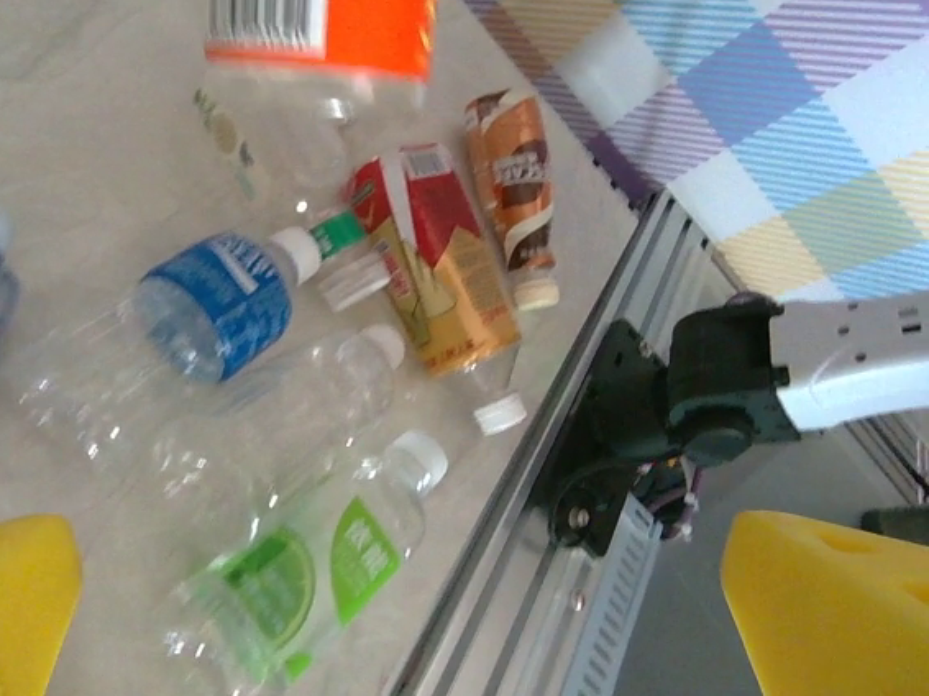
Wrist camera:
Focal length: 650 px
The red-and-gold bottle located at (429,278) and the green-labelled bottle located at (312,573) differ in distance from the gripper's fingertips, and the closer object is the green-labelled bottle.
For the red-and-gold bottle located at (429,278) to get to the blue-labelled bottle located at (215,302), it must be dragged across the image to the left.
The way the blue-labelled bottle located at (215,302) must go, vertically in the frame, to land at the green-labelled bottle located at (312,573) is down.
